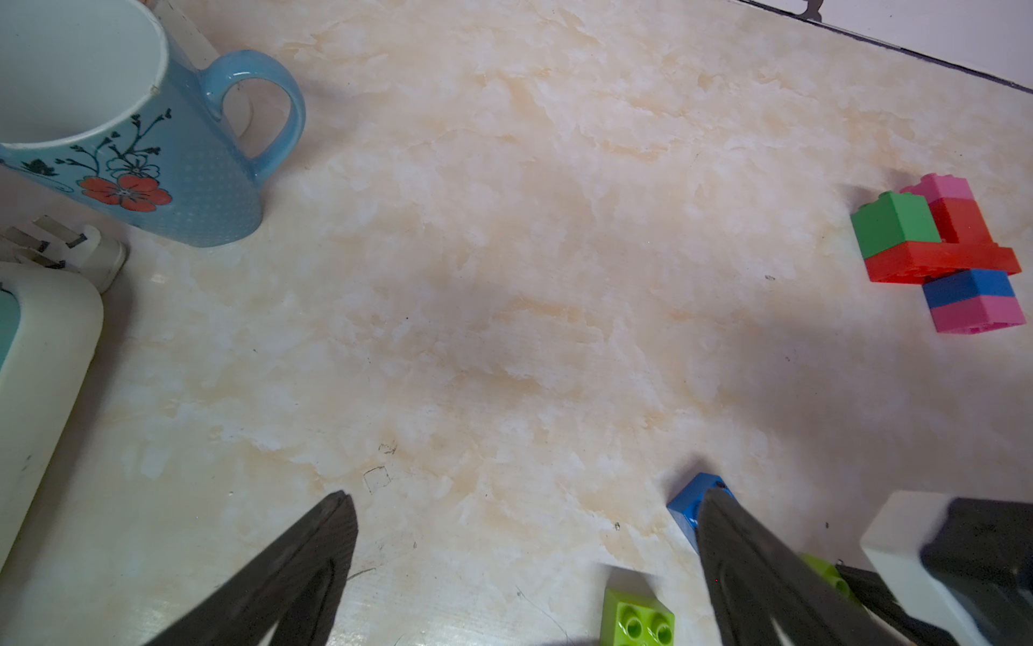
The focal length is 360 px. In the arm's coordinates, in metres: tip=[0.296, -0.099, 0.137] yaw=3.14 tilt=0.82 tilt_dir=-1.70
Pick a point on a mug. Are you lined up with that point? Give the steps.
Mug: pixel (116, 131)
Going straight down, the gripper lands at: (493, 478)
Offset right in the image: about -0.154 m
Offset up in the image: about 0.124 m
Image right, in the arm's axes = (cos(yaw), sin(yaw)) = (cos(3.14), sin(3.14)) = (-1.000, 0.002)
Image up, in the arm's axes = (-sin(yaw), cos(yaw)) = (-0.002, -1.000)
Move = offset right * image right + offset up * image up = -0.154 * (-1.000, 0.002) + 0.124 * (-0.002, -1.000) = (0.154, -0.124) m
Target = tip + move = (0.296, -0.099) + (0.154, -0.124) = (0.450, -0.223) m
Length of the move = sqrt(0.154^2 + (-0.124)^2) = 0.198 m
Lined up (within 0.02 m)? 0.198 >= 0.02, so no
